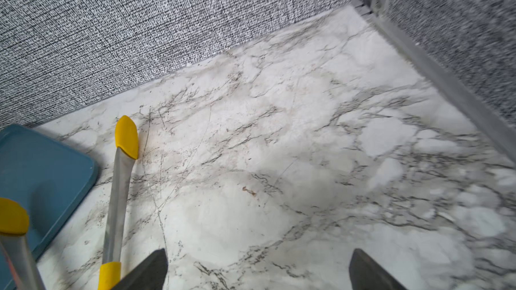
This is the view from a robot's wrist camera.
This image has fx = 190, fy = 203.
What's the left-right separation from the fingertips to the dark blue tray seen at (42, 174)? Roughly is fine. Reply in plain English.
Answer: Lining my fingers up with the dark blue tray seen at (42, 174) takes a sideways move of 37 cm to the left.
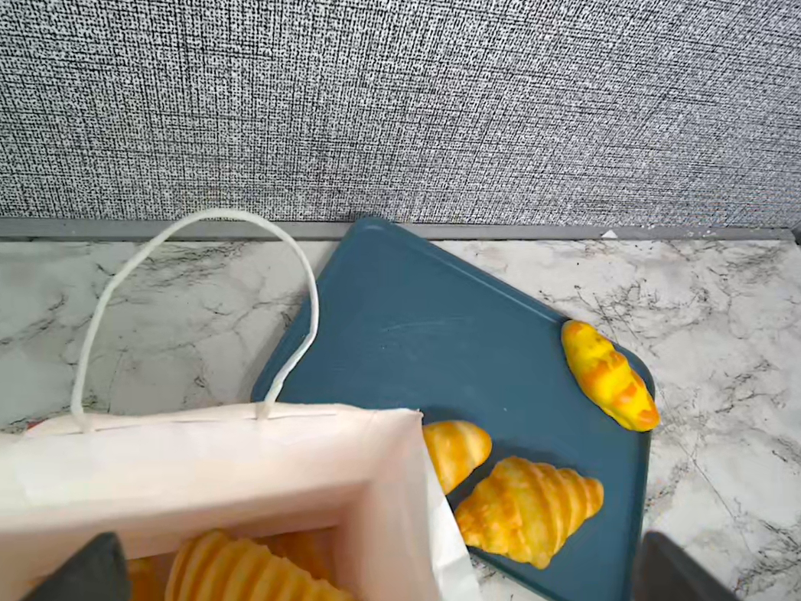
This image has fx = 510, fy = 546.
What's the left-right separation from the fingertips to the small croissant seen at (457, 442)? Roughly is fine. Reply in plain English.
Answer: Lining my fingers up with the small croissant seen at (457, 442) takes a sideways move of 8 cm to the right.
